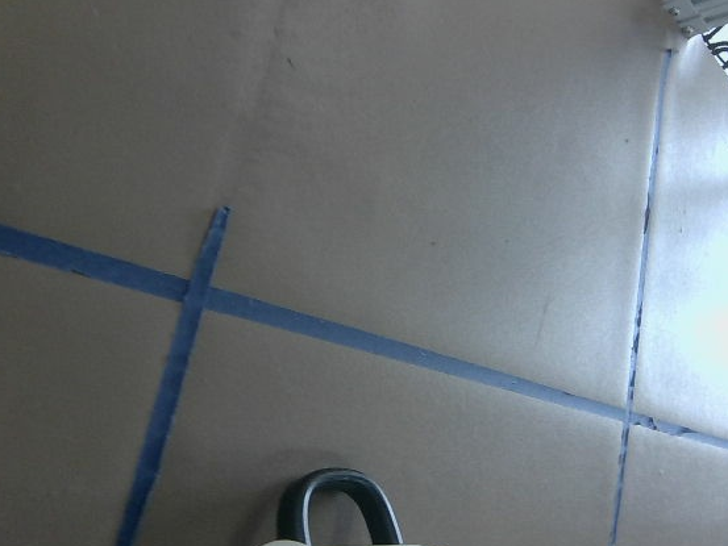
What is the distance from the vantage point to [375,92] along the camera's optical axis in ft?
1.081

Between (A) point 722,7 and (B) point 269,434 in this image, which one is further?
(A) point 722,7

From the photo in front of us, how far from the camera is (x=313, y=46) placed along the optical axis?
0.993 ft

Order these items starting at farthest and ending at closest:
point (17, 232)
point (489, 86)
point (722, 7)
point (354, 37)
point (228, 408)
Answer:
point (722, 7), point (489, 86), point (354, 37), point (228, 408), point (17, 232)

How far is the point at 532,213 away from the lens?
1.396ft

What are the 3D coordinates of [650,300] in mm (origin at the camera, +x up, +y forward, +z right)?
(-25, 544, 256)

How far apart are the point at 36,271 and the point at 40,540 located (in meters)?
0.095

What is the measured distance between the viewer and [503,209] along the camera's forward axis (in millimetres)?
403

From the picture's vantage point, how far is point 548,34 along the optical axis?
1.456ft

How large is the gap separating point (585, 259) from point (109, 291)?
0.358 meters

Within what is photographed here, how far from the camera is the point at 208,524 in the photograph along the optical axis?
0.847ft

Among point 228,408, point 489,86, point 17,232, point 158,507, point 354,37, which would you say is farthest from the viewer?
point 489,86

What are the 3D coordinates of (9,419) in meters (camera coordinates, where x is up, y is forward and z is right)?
(-0.050, 0.211, -0.122)

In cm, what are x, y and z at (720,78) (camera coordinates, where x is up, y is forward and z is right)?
(21.6, 67.3, 39.5)

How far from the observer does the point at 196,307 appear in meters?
0.258

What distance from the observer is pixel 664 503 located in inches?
21.83

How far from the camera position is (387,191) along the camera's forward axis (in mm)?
334

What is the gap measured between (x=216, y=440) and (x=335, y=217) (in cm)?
12.0

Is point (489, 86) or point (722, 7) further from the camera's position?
point (722, 7)

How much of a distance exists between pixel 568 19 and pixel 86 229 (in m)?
0.391

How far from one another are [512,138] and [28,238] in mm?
304

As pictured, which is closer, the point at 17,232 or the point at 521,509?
the point at 17,232

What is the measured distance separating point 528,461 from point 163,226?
0.293m
